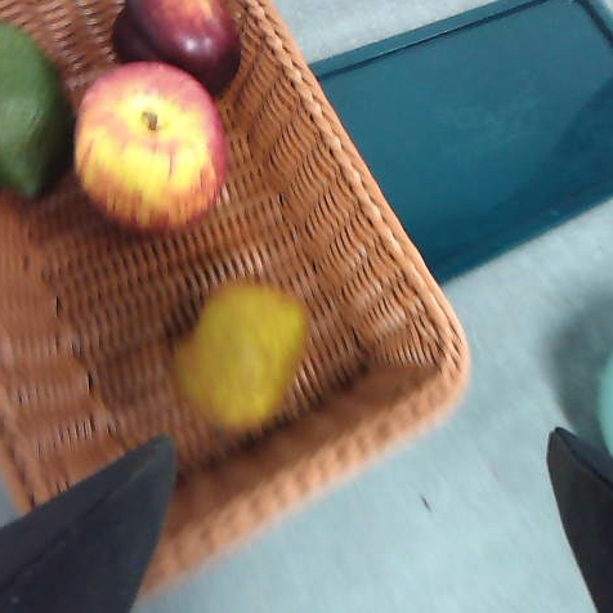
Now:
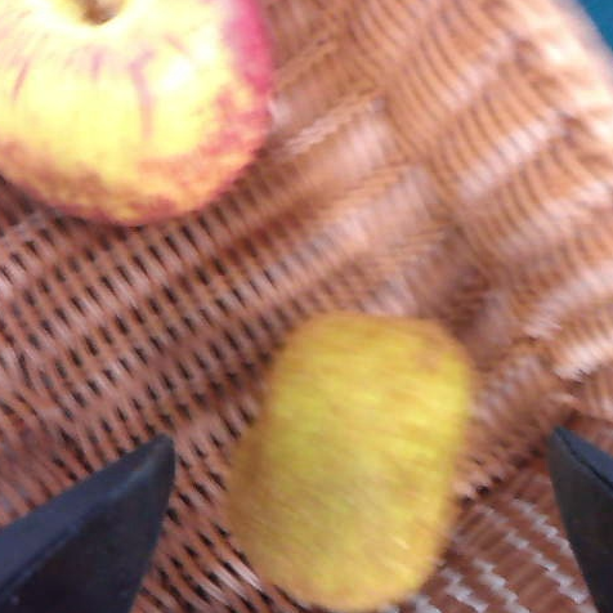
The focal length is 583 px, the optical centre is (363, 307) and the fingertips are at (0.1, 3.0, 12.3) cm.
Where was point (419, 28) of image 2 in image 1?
[302, 158]
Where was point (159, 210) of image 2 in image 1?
[161, 221]
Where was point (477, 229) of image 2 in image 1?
[326, 262]
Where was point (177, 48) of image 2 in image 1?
[188, 146]
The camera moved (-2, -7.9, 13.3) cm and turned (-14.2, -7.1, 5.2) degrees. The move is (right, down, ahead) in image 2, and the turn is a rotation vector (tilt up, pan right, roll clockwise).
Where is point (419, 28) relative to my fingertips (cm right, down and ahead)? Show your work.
In image 1: (302, 158)
Lens distortion: small
Corrected for the turn = (302, 158) rotated by (14.2, 7.1, -5.2) degrees = (351, -5)
Shift in x = 351 - 419 = -68 px
Pixels from centre = 351 - 363 = -12 px
Depth = (focal length * move right - pixels from centre * move ahead) / shift = (583 * (-2) - (-12) * 13.3) / (-68) = (-1166 - (-159.6)) / (-68) = -1006.4 / (-68) = 14.8 cm
Right of the camera = (x - centre x) * depth / focal length = (419 - 363) * 14.8 / 583 = 1.4 cm
Down from the camera = (y - centre y) * depth / focal length = (28 - 307) * 14.8 / 583 = -7.1 cm
From the fingertips = (right, down, depth) - fingertips = (1.4, -7.1, 14.8) - (0.1, 3.0, 12.3) = (1.3, -10.1, 2.5) cm
Would the fingertips close on that exact spot? no
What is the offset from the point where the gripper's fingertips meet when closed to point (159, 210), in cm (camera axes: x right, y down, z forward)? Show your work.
In image 1: (161, 221)
Lens distortion: small
Corrected for the turn = (161, 221) rotated by (14.2, 7.1, -5.2) degrees = (215, 87)
Shift in y = 87 - 210 = -123 px
Pixels from centre = 87 - 307 = -220 px
Depth = (focal length * move down - pixels from centre * move ahead) / shift = (583 * (-7.9) - (-220) * 13.3) / (-123) = (-4605.7 - (-2926)) / (-123) = -1679.7 / (-123) = 13.7 cm
Right of the camera = (x - centre x) * depth / focal length = (159 - 363) * 13.7 / 583 = -4.8 cm
Down from the camera = (y - centre y) * depth / focal length = (210 - 307) * 13.7 / 583 = -2.3 cm
From the fingertips = (right, down, depth) - fingertips = (-4.8, -2.3, 13.7) - (0.1, 3.0, 12.3) = (-4.9, -5.3, 1.4) cm
Would the fingertips close on that exact spot? no
